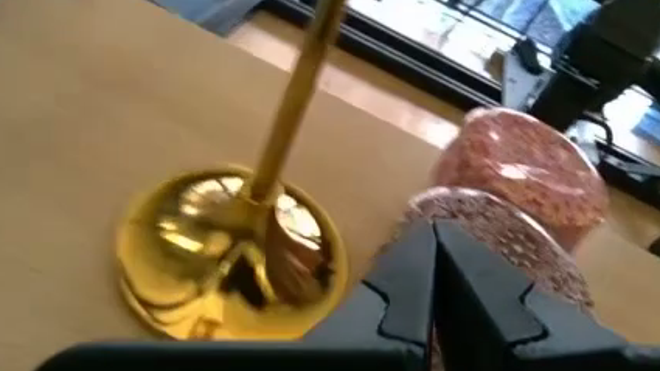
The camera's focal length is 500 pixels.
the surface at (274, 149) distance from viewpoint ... 126 millimetres
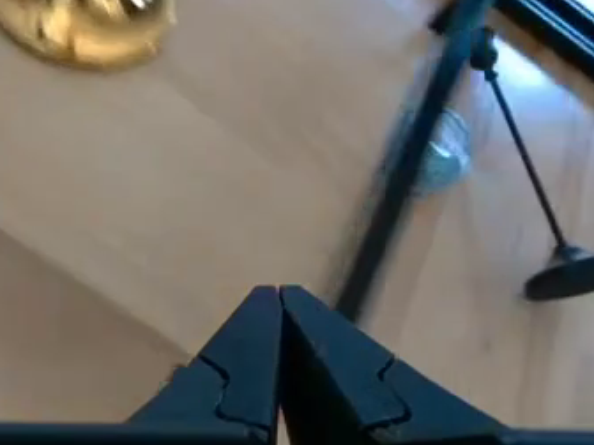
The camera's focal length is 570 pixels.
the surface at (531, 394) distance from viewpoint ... 418 millimetres
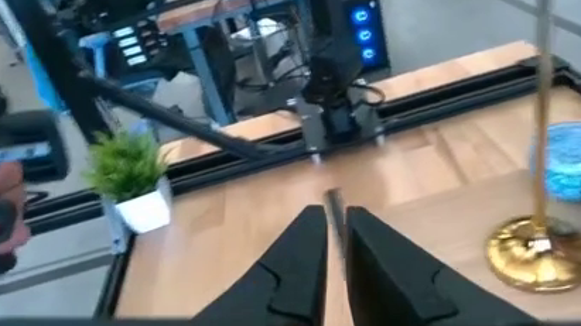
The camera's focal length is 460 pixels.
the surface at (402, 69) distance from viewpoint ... 2762 millimetres
